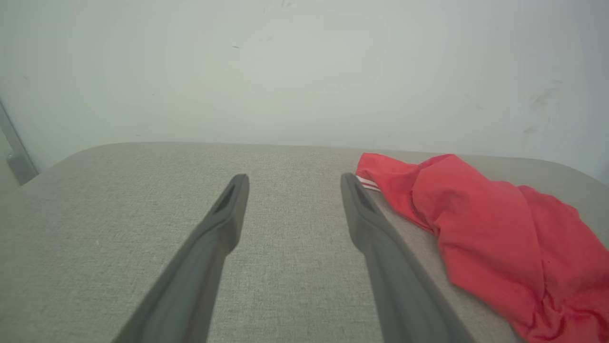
depth reading for point <429, 170> (millimeters): 272
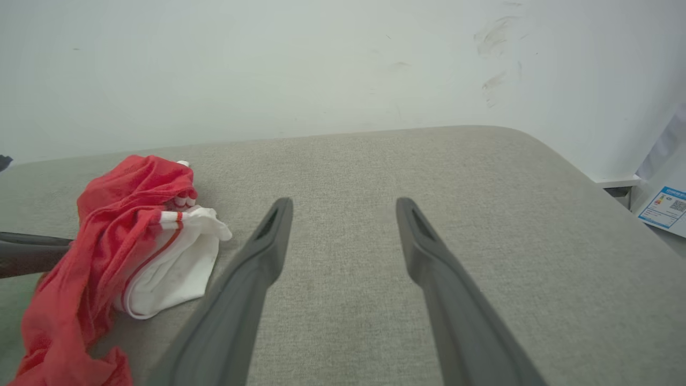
depth reading for point <456, 203> (millimeters): 278
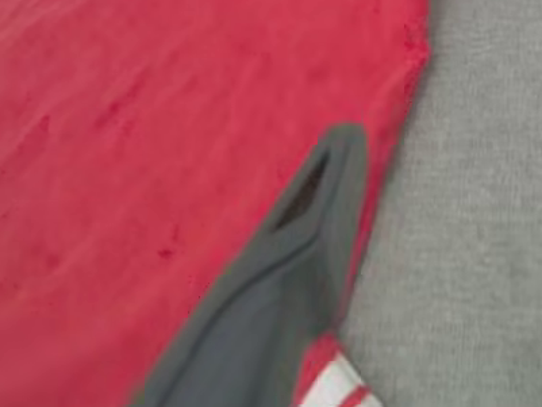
depth reading for the garment at pixel <70, 166> (millimeters): 289
